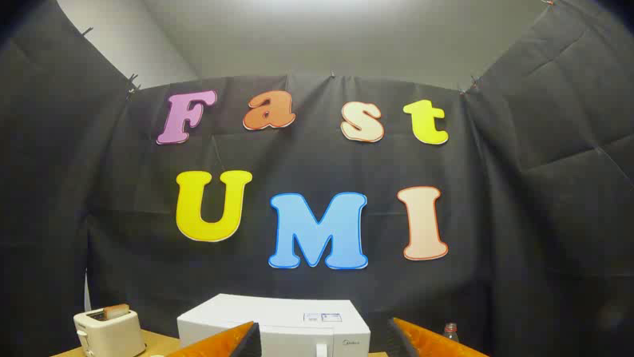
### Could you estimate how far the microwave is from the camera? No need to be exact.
0.38 meters

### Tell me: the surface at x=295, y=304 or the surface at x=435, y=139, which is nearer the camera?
the surface at x=295, y=304

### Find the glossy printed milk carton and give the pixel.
I can't answer that: there isn't a glossy printed milk carton in the photo.

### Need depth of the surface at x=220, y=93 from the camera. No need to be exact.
1.16 meters

